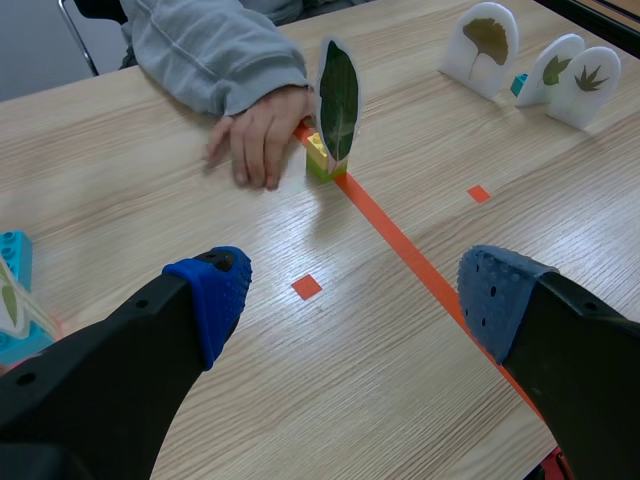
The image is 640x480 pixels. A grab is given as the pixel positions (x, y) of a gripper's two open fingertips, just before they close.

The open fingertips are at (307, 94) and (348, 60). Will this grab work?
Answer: Yes

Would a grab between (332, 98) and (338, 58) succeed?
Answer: Yes

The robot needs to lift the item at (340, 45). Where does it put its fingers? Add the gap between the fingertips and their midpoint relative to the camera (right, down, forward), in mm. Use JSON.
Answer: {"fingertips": [[302, 59], [370, 96]], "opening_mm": 71, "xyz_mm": [10, -140, 321]}

